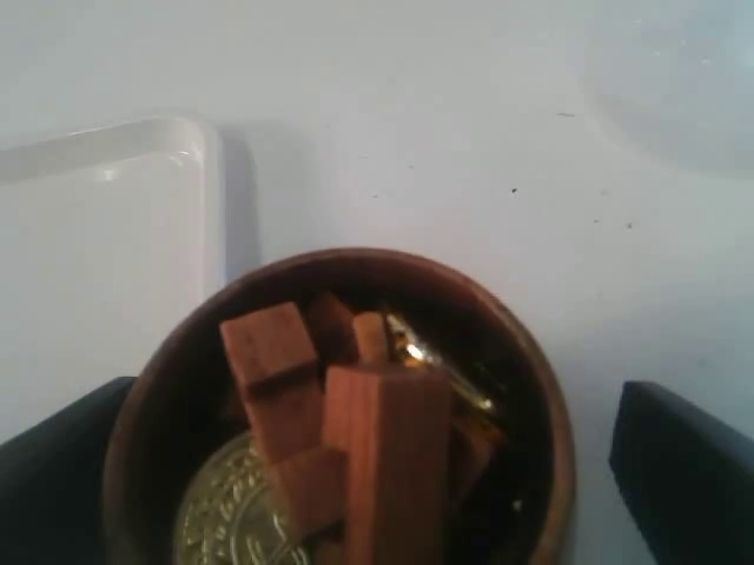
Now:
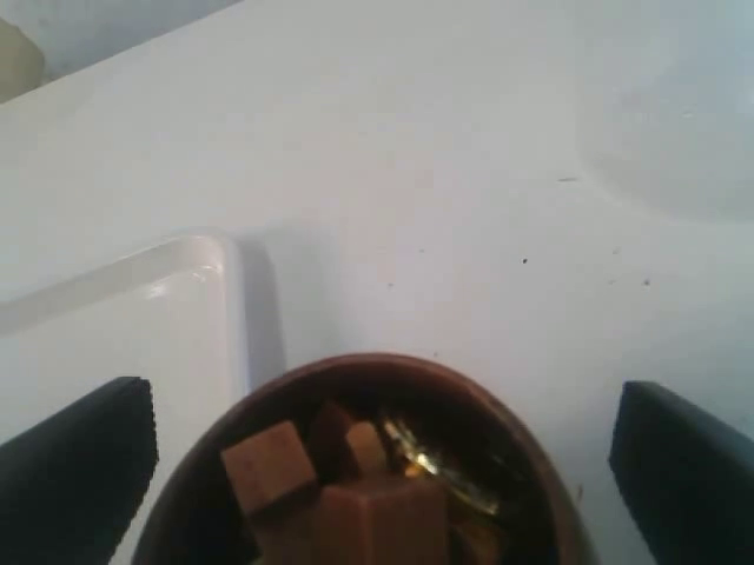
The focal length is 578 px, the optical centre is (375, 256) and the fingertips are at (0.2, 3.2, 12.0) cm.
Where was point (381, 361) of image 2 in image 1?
[388, 257]
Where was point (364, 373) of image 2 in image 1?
[367, 268]
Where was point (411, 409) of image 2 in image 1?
[410, 307]
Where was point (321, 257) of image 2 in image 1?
[305, 158]
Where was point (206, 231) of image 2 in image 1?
[187, 114]
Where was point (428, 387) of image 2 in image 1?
[431, 288]
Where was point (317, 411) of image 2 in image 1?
[313, 300]
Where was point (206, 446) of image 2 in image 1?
[200, 320]
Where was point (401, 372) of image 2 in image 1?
[406, 270]
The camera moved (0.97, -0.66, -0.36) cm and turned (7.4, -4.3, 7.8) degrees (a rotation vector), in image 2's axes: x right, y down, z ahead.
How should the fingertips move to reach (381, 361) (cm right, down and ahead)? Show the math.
Same point in image 1: (388, 257)
Lens distortion: small
Corrected for the turn = (388, 257) rotated by (-7.4, 4.3, -7.8) degrees = (437, 327)
Disparity in x = 437 − 381 = 56 px
Pixels from centre = 437 − 375 = 62 px
Depth = (focal length × move right − pixels from centre × move ahead) / disparity = (578 × 0.97 − 62 × (-0.36)) / 56 = (560.66 − (-22.32)) / 56 = 582.98 / 56 = 10.4 cm
Right of the camera = (x − centre x) × depth / focal length = (381 − 375) × 10.4 / 578 = 0.1 cm
Down from the camera = (y − centre y) × depth / focal length = (361 − 256) × 10.4 / 578 = 1.9 cm
Offset = (right, down, depth) − fingertips = (0.1, 1.9, 10.4) − (0.2, 3.2, 12.0) = (-0.1, -1.3, -1.6) cm
Would closing now pinch that exact spot? maybe
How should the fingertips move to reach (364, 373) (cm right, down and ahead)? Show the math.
Same point in image 1: (367, 268)
Lens distortion: small
Corrected for the turn = (367, 268) rotated by (-7.4, 4.3, -7.8) degrees = (417, 341)
Disparity in x = 417 − 364 = 53 px
Pixels from centre = 417 − 375 = 42 px
Depth = (focal length × move right − pixels from centre × move ahead) / disparity = (578 × 0.97 − 42 × (-0.36)) / 53 = (560.66 − (-15.12)) / 53 = 575.78 / 53 = 10.9 cm
Right of the camera = (x − centre x) × depth / focal length = (364 − 375) × 10.9 / 578 = -0.2 cm
Down from the camera = (y − centre y) × depth / focal length = (373 − 256) × 10.9 / 578 = 2.2 cm
Offset = (right, down, depth) − fingertips = (-0.2, 2.2, 10.9) − (0.2, 3.2, 12.0) = (-0.4, -1.0, -1.1) cm
Would closing now pinch that exact spot? maybe
